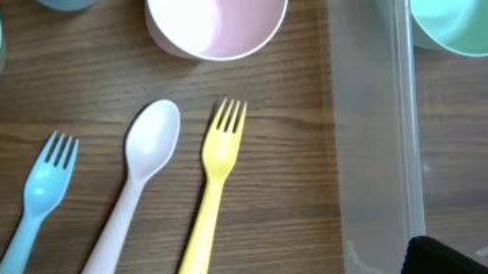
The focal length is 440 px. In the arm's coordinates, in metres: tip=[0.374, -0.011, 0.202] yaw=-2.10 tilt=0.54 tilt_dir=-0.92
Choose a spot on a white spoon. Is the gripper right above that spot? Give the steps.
White spoon: at (152, 136)
Spot straight below the gripper: (118, 154)
Error right in the picture ≈ 0.022 m
Error up in the picture ≈ 0.013 m
Picture right, in the arm's axes = (cos(yaw), sin(yaw)) = (cos(-2.10), sin(-2.10)) = (-0.505, -0.863)
Picture up, in the arm's axes = (-sin(yaw), cos(yaw)) = (0.863, -0.505)
Move = error right × picture right + error up × picture up = 0.022 × (-0.505, -0.863) + 0.013 × (0.863, -0.505) = (0.000, -0.026) m
Goal = tip + move = (0.374, -0.011) + (0.000, -0.026) = (0.374, -0.037) m
Distance to move = √(0.000² + (-0.026)²) = 0.026 m
Lined up (within 0.02 m)? 0.026 ≥ 0.02, so no
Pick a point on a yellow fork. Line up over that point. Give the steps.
Yellow fork: at (222, 141)
Spot straight below the gripper: (118, 154)
Error right in the picture ≈ 0.071 m
Error up in the picture ≈ 0.009 m
Picture right, in the arm's axes = (cos(yaw), sin(yaw)) = (cos(-2.10), sin(-2.10)) = (-0.505, -0.863)
Picture up, in the arm's axes = (-sin(yaw), cos(yaw)) = (0.863, -0.505)
Move = error right × picture right + error up × picture up = 0.071 × (-0.505, -0.863) + 0.009 × (0.863, -0.505) = (-0.028, -0.066) m
Goal = tip + move = (0.374, -0.011) + (-0.028, -0.066) = (0.346, -0.077) m
Distance to move = √((-0.028)² + (-0.066)²) = 0.072 m
Lined up before the move (within 0.02 m)? 0.072 ≥ 0.02, so no
